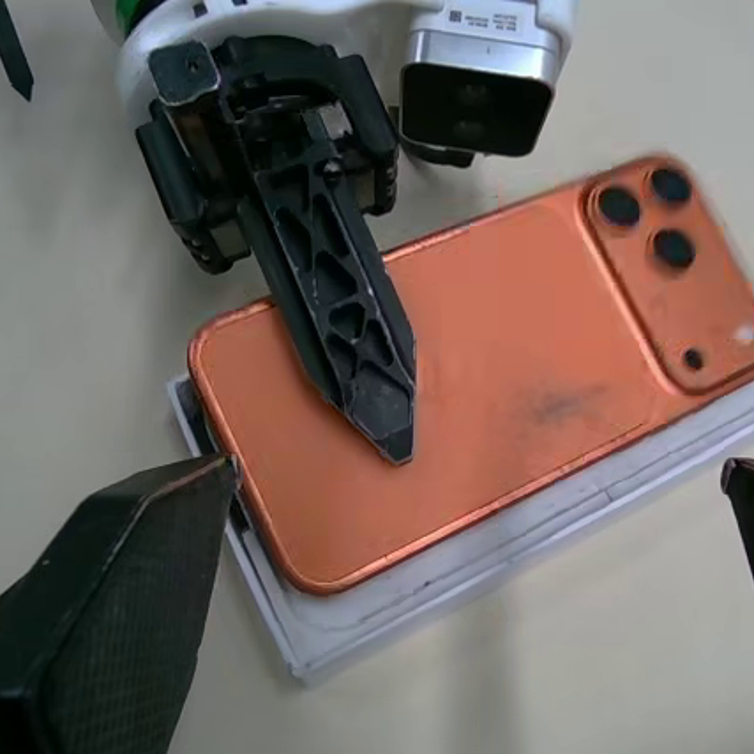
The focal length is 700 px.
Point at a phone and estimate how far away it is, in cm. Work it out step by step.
Location: (588, 313)
Edge pixels: (422, 240), (545, 486)
Size in pixels = √((545 - 422)² + (486 - 240)²) = 275 px
True size ≈ 7.7 cm
Depth = focal length · true size / size in pixels = 700 · 7.7 / 275 = 19.6 cm
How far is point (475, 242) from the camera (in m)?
0.201
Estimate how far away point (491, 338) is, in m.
0.193
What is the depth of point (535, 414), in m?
0.188
